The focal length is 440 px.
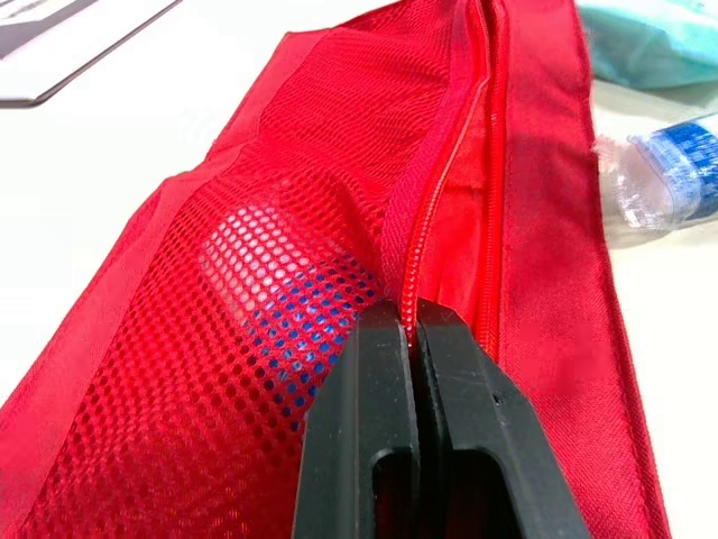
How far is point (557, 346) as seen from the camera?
0.403ft

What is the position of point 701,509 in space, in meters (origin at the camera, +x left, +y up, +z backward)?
(-0.083, -0.058, -0.107)

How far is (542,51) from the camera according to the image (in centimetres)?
20.9

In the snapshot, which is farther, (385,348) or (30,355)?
(30,355)

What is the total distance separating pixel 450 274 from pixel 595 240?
6.2 centimetres

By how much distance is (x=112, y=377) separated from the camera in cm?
11.9

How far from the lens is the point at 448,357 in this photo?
2.70 inches

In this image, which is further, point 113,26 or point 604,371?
point 113,26

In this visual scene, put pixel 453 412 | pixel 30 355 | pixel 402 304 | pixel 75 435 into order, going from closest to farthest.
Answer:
pixel 453 412, pixel 402 304, pixel 75 435, pixel 30 355

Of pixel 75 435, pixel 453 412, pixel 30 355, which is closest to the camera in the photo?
pixel 453 412

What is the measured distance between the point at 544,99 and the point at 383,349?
16.8 cm

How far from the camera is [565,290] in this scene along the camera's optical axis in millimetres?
135

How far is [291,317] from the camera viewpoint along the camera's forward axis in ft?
0.359

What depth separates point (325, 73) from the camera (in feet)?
0.654

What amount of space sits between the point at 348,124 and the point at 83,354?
117 millimetres

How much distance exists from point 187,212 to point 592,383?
13.7 cm

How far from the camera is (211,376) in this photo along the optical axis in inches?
4.20

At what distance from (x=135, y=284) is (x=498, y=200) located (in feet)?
0.410

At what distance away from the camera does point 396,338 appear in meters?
0.072

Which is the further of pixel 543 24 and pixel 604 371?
pixel 543 24

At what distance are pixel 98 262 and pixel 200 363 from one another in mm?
113

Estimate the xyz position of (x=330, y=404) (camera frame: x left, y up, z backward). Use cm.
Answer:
(0.4, -1.9, -6.3)

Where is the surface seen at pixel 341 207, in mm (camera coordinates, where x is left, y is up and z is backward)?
(6, 19, -133)
